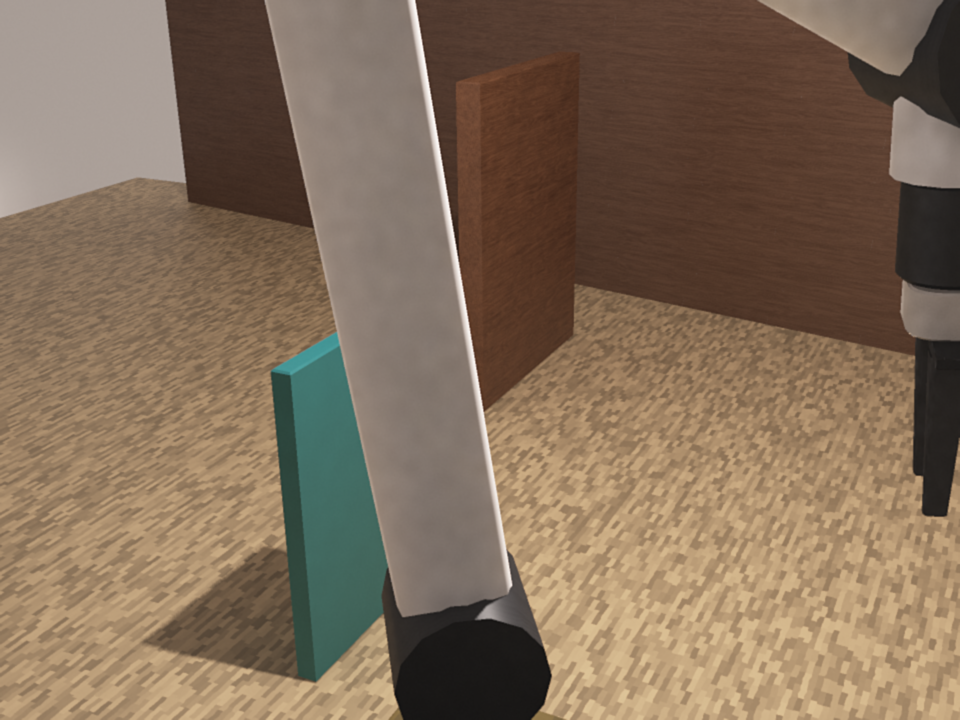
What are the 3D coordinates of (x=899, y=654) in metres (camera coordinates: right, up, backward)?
(0.872, -0.612, -2.295)

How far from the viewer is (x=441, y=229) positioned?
0.531 metres

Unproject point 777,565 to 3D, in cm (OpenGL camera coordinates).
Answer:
(70.3, -48.6, -260.9)

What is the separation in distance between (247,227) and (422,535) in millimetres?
5037

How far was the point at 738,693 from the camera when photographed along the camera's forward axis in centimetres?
218.8

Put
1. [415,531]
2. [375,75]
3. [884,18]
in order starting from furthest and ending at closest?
[415,531], [884,18], [375,75]

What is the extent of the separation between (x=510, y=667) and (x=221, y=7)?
521.4 centimetres

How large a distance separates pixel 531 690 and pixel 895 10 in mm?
396

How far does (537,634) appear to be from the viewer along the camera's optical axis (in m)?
0.607

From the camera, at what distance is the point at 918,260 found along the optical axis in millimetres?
591

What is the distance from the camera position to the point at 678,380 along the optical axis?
3.628m

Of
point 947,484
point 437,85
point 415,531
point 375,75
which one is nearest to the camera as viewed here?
point 375,75

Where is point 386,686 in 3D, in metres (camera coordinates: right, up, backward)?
(-0.188, -0.657, -2.220)

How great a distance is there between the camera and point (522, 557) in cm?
265.4

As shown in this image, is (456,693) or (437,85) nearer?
(456,693)

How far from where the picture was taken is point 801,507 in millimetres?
2858

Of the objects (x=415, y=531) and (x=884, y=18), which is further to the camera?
(x=415, y=531)

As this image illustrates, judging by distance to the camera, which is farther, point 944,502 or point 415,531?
point 944,502

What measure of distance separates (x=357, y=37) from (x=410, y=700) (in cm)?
34.6

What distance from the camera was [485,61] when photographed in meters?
4.486

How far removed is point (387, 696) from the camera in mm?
2192

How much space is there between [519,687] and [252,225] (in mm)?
5066
